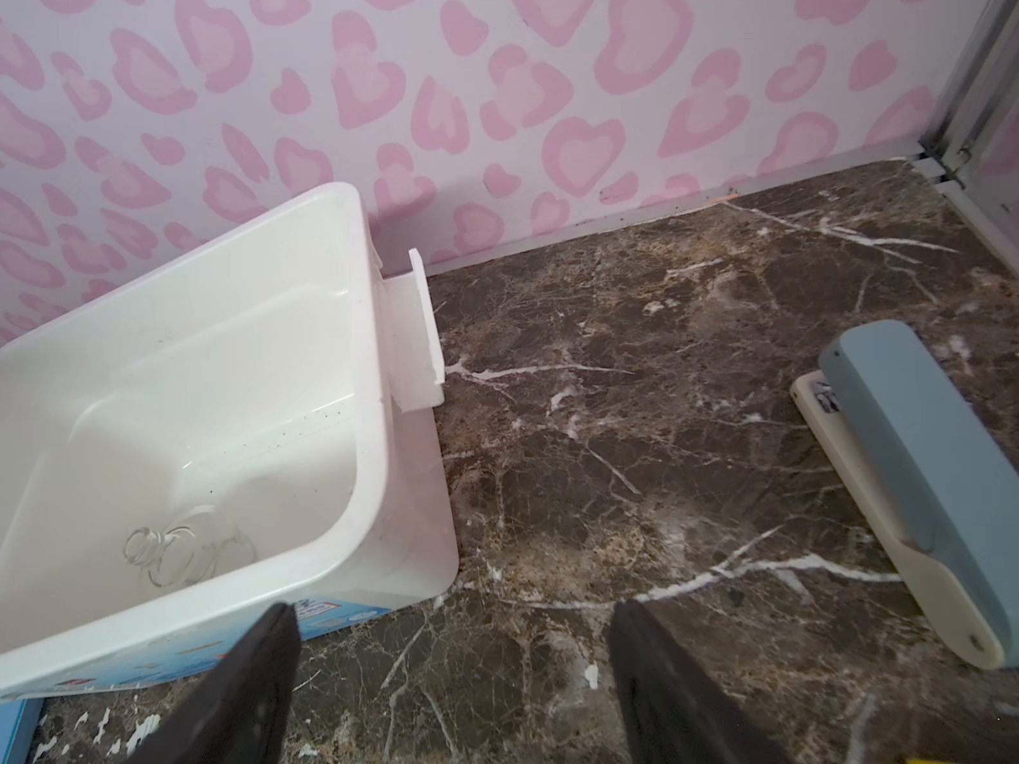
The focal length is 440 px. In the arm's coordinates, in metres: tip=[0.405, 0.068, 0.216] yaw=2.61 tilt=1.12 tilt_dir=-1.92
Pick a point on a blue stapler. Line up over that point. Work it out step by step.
Blue stapler: pixel (921, 517)
Where the gripper would land: (570, 678)
Offset right in the picture ≈ 0.178 m
Offset up in the picture ≈ 0.052 m
Picture right, in the arm's axes = (cos(yaw), sin(yaw)) = (cos(2.61), sin(2.61)) = (-0.862, 0.507)
Picture up, in the arm's axes = (-sin(yaw), cos(yaw)) = (-0.507, -0.862)
Move = offset right × picture right + offset up × picture up = 0.178 × (-0.862, 0.507) + 0.052 × (-0.507, -0.862) = (-0.180, 0.045) m
Target = tip + move = (0.405, 0.068) + (-0.180, 0.045) = (0.225, 0.113) m
Distance to move = √((-0.180)² + 0.045²) = 0.186 m
Already lined up (within 0.02 m)? 0.186 ≥ 0.02, so no
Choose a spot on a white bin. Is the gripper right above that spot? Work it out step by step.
White bin: pixel (240, 385)
Where the gripper would land: (570, 678)
Offset right in the picture ≈ -0.248 m
Offset up in the picture ≈ 0.210 m
Picture right, in the arm's axes = (cos(yaw), sin(yaw)) = (cos(2.61), sin(2.61)) = (-0.862, 0.507)
Picture up, in the arm's axes = (-sin(yaw), cos(yaw)) = (-0.507, -0.862)
Move = offset right × picture right + offset up × picture up = -0.248 × (-0.862, 0.507) + 0.210 × (-0.507, -0.862) = (0.107, -0.307) m
Target = tip + move = (0.405, 0.068) + (0.107, -0.307) = (0.512, -0.239) m
Distance to move = √(0.107² + (-0.307)²) = 0.325 m
Lined up (within 0.02 m)? 0.325 ≥ 0.02, so no
